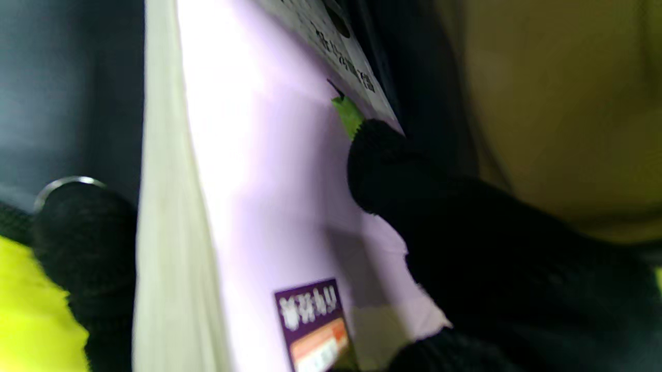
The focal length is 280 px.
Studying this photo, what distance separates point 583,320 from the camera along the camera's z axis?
0.047m

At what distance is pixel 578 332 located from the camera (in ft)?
0.153

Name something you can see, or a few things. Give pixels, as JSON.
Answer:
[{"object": "lilac-covered book", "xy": [269, 206]}]

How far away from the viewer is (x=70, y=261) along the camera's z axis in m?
0.059

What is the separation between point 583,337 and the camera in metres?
0.046

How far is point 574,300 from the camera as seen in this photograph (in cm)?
4.8

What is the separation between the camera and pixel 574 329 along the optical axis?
0.047 metres

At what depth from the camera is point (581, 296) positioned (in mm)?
47
